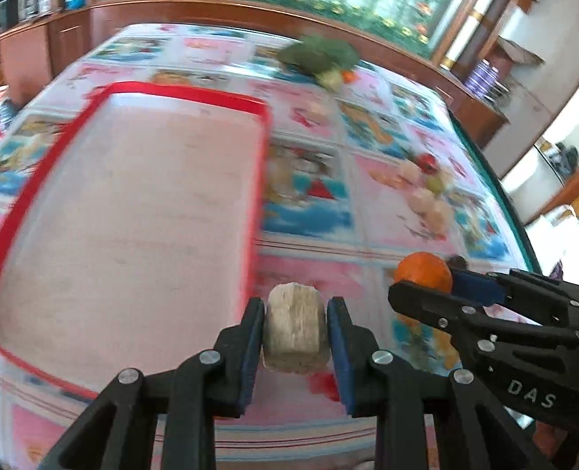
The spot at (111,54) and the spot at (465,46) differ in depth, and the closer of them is the spot at (111,54).
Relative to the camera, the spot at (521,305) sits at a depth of 0.118 m.
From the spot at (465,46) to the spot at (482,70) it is 0.229 m.
